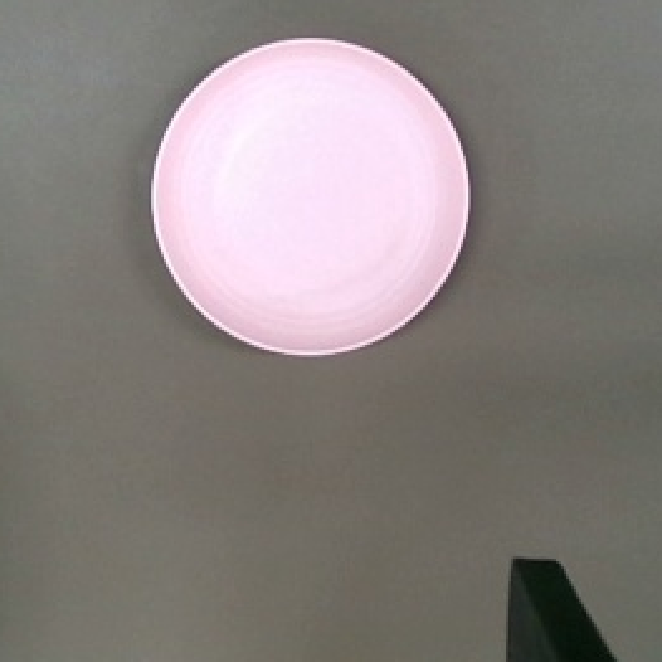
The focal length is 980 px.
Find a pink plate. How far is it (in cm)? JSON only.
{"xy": [310, 182], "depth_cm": 63.5}
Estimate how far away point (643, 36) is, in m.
0.623
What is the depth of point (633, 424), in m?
0.651
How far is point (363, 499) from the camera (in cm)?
66.0
